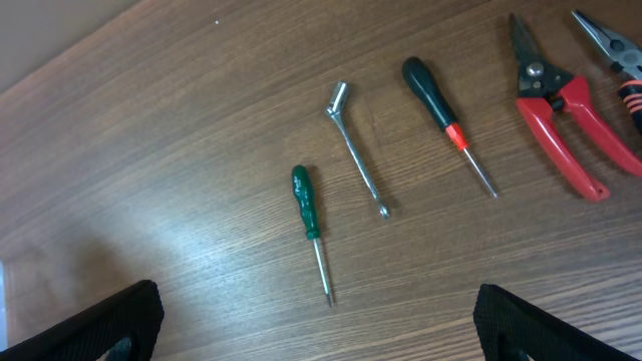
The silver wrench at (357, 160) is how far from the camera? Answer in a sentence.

The camera sees the silver wrench at (357, 160) at a depth of 313 mm.

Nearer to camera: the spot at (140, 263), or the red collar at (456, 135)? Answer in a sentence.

Of the spot at (140, 263) and the red collar at (456, 135), the camera is closer to the red collar at (456, 135).

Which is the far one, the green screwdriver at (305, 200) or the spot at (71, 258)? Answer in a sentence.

Of the green screwdriver at (305, 200) and the spot at (71, 258), the more distant from the viewpoint is the spot at (71, 258).

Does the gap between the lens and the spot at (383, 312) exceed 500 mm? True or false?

false

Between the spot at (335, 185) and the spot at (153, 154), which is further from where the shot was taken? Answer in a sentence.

Comparing the spot at (153, 154) with the spot at (335, 185), the object at greater depth is the spot at (153, 154).

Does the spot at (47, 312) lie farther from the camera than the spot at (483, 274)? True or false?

true

